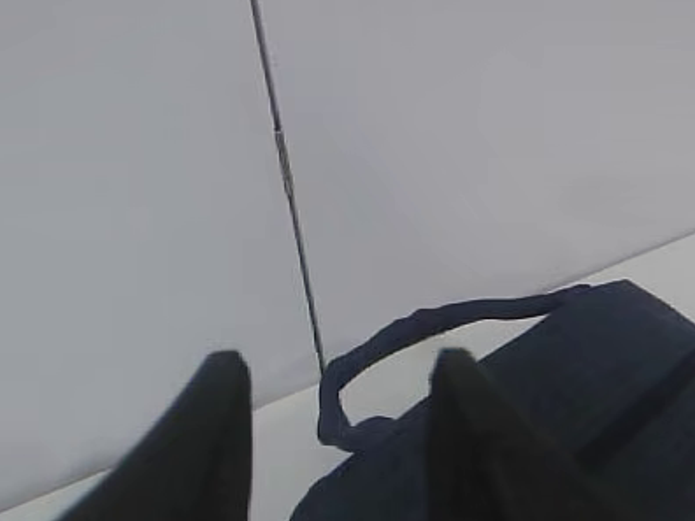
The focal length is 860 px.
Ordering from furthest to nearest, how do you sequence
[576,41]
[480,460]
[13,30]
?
[576,41] > [13,30] > [480,460]

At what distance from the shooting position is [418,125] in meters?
0.469

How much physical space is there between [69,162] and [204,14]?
3.59 inches

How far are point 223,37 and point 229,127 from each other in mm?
47

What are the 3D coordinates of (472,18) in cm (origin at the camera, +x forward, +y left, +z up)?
(44.2, -6.5, 12.6)

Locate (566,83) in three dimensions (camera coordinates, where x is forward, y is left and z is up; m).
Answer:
(0.499, -0.127, 0.103)

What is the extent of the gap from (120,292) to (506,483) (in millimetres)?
382

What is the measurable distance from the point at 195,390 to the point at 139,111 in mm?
305

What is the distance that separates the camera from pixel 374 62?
0.431 m

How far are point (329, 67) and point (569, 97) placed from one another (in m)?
0.165

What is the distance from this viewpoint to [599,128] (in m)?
0.535

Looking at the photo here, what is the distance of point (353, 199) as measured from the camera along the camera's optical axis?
1.574 feet

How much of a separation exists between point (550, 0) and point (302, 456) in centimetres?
29.9

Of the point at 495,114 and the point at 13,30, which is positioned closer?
the point at 13,30

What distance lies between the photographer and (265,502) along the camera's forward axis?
50.7 cm

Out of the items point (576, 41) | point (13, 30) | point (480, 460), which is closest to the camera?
point (480, 460)

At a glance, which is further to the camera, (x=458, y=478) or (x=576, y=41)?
(x=576, y=41)

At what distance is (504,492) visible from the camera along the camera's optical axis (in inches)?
3.31

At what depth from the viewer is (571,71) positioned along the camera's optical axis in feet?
1.627

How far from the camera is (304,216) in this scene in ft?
1.545

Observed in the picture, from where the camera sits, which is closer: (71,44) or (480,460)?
(480,460)

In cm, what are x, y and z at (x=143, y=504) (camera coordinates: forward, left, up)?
(8.1, 1.9, -2.2)

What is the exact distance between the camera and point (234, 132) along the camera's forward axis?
41.6 cm
